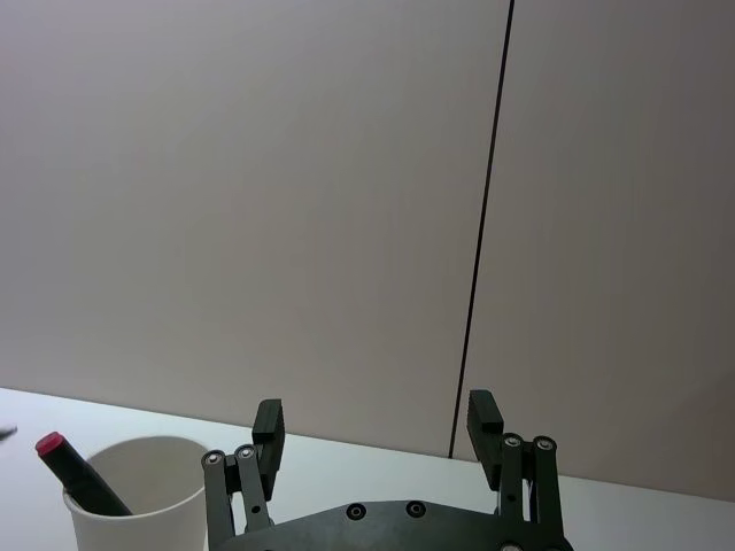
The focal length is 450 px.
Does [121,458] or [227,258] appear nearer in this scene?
[121,458]

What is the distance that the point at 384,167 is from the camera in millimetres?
458

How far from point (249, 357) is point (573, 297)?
36.4 centimetres

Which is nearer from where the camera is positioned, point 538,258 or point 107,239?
point 538,258

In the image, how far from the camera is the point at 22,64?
0.487 metres

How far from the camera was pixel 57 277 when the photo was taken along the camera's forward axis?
545 mm

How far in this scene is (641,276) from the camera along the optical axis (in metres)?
0.442

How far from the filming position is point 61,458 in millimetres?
257

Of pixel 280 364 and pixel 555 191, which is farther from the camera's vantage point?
pixel 280 364

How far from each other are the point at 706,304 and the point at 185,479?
492 mm

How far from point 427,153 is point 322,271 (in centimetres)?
16.7

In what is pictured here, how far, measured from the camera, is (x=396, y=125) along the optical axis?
445mm

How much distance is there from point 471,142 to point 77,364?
0.544 meters

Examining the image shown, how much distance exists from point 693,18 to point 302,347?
48.2 cm

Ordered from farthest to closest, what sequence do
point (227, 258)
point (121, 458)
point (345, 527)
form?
point (227, 258) → point (121, 458) → point (345, 527)

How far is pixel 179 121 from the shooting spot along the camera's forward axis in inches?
18.84

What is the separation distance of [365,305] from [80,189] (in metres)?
0.352

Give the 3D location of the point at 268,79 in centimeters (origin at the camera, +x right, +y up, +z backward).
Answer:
(-9.7, 19.8, -45.4)

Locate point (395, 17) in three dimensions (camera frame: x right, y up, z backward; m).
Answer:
(0.029, 0.242, -0.420)

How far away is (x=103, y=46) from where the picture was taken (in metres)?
0.470

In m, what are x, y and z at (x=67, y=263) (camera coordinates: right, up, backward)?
(-0.357, 0.015, -0.539)

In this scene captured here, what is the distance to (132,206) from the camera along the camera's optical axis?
0.510 meters

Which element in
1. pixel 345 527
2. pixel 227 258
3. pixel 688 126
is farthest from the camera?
pixel 227 258
